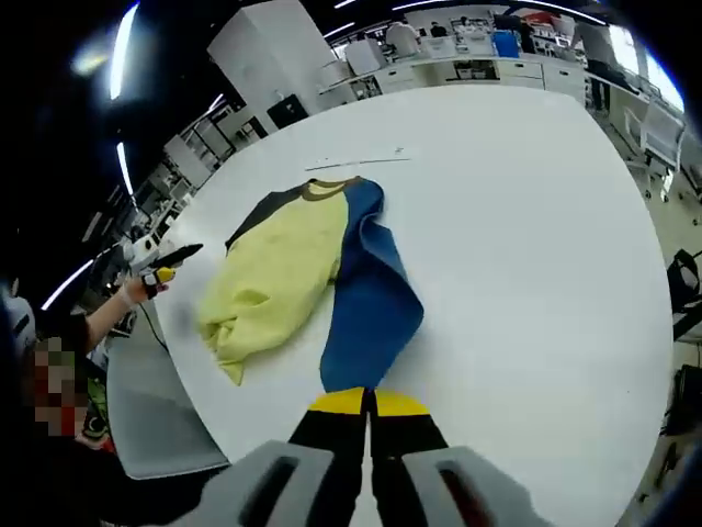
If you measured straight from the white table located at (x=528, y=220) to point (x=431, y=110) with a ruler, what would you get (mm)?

476 millimeters.

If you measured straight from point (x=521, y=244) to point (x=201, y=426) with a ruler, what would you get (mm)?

514 millimeters.

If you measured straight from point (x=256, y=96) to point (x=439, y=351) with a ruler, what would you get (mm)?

3418 millimeters.

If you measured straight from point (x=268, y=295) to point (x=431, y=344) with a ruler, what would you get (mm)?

222 millimeters.

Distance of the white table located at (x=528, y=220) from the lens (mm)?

219 millimeters.

